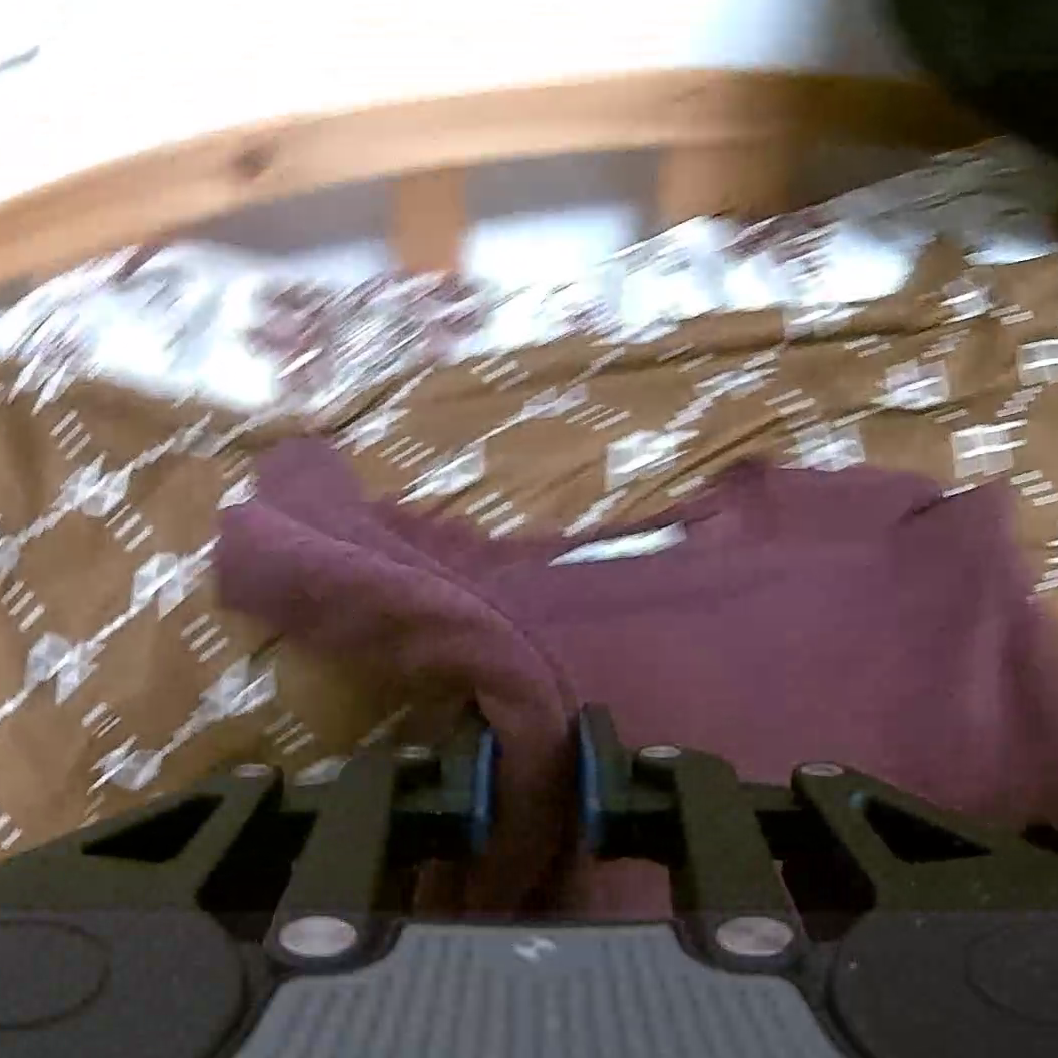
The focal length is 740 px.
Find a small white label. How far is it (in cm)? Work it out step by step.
Position in the image: (638, 544)
Endpoints: (549, 562), (685, 534)
Size in the image = sqrt((685 - 549)**2 + (562 - 534)**2) = 139 px
True size ~ 6.5 cm
Distance from the camera = focal length * true size / size in the image = 740 * 6.5 / 139 = 34.6 cm
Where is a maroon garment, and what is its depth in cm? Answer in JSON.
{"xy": [855, 616], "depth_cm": 32.5}
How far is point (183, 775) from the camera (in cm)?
29.4
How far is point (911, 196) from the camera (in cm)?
43.1
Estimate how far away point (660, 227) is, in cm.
51.8
